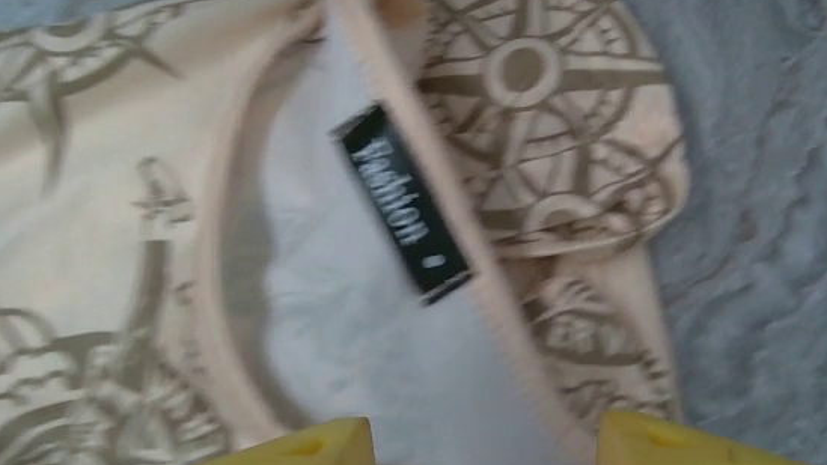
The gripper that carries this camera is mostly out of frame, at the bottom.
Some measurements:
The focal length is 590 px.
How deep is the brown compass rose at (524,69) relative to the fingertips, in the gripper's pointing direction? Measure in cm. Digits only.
11.2
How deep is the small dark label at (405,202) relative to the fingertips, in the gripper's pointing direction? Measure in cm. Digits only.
6.3
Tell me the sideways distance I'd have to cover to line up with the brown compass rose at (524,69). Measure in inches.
0.5 right
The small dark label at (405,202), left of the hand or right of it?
left
